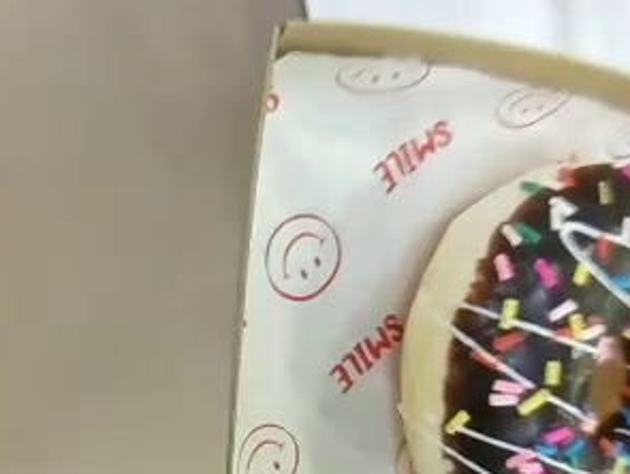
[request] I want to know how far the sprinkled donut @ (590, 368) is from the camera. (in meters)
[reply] about 0.177 m
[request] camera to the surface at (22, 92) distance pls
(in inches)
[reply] about 14.9 in
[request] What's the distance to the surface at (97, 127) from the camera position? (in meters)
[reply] about 0.393 m
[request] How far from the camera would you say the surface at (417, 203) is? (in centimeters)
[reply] about 17.7 cm
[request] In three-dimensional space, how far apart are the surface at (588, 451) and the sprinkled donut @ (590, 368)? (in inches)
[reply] about 0.8 in
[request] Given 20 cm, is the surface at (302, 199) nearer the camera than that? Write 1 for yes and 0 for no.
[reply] 1
